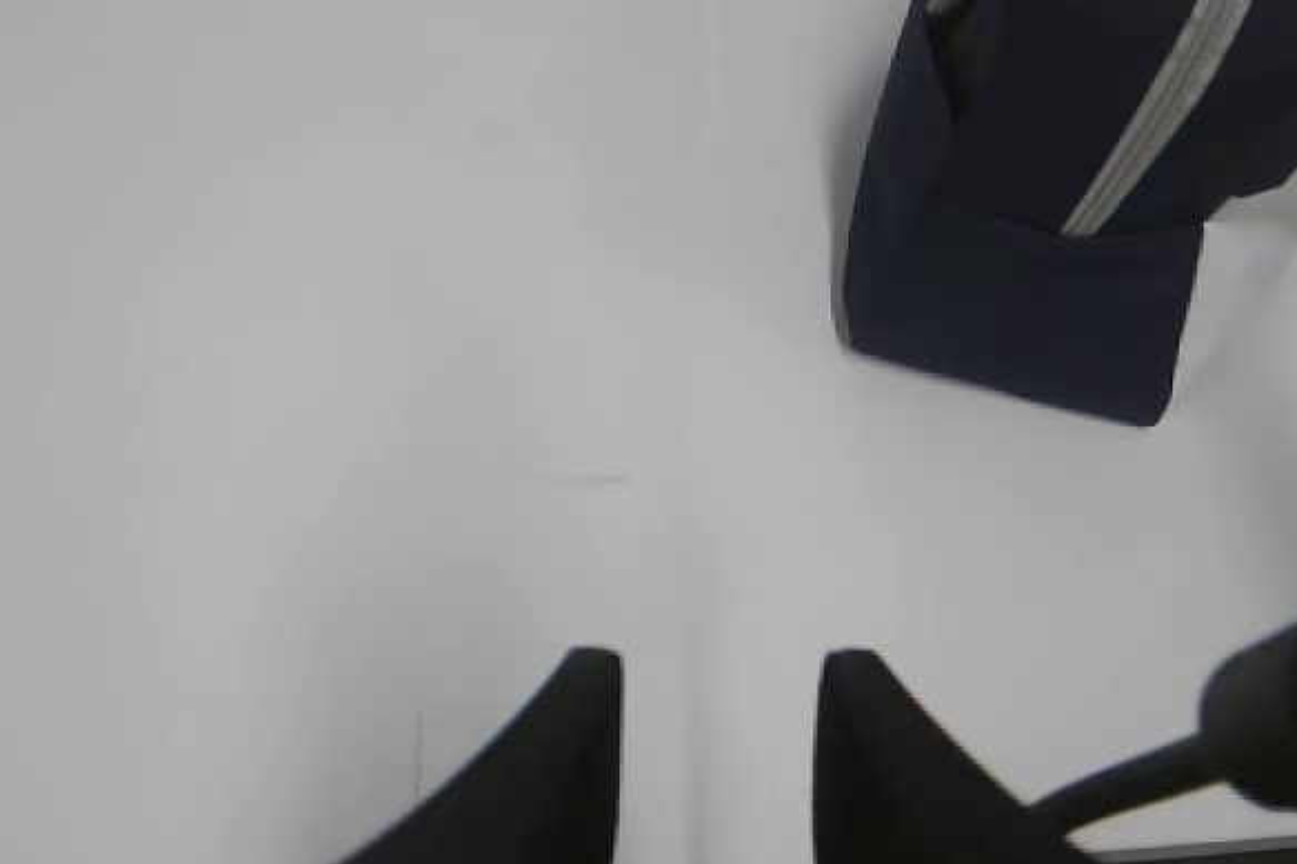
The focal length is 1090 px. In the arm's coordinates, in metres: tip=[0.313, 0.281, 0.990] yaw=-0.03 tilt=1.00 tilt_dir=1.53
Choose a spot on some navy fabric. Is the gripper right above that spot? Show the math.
Navy fabric: pixel (969, 287)
Going straight down, the gripper lands: below the image
Offset right in the image ~ 0.105 m
Offset up in the image ~ 0.292 m
Image right, in the arm's axes = (cos(yaw), sin(yaw)) = (cos(-0.03), sin(-0.03)) = (1.000, -0.030)
Image up, in the arm's axes = (-sin(yaw), cos(yaw)) = (0.030, 1.000)
Move = offset right * image right + offset up * image up = 0.105 * (1.000, -0.030) + 0.292 * (0.030, 1.000) = (0.114, 0.289) m
Goal = tip + move = (0.313, 0.281) + (0.114, 0.289) = (0.427, 0.570) m
Length of the move = sqrt(0.114**2 + 0.289**2) = 0.311 m
Lined up (within 0.02 m)? 0.311 >= 0.02, so no
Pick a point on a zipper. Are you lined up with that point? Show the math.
Zipper: pixel (1207, 38)
Going straight down, the gripper lands: below the image
Offset right in the image ~ 0.153 m
Offset up in the image ~ 0.278 m
Image right, in the arm's axes = (cos(yaw), sin(yaw)) = (cos(-0.03), sin(-0.03)) = (1.000, -0.030)
Image up, in the arm's axes = (-sin(yaw), cos(yaw)) = (0.030, 1.000)
Move = offset right * image right + offset up * image up = 0.153 * (1.000, -0.030) + 0.278 * (0.030, 1.000) = (0.161, 0.273) m
Goal = tip + move = (0.313, 0.281) + (0.161, 0.273) = (0.474, 0.554) m
Length of the move = sqrt(0.161**2 + 0.273**2) = 0.317 m
Lined up (within 0.02 m)? 0.317 >= 0.02, so no
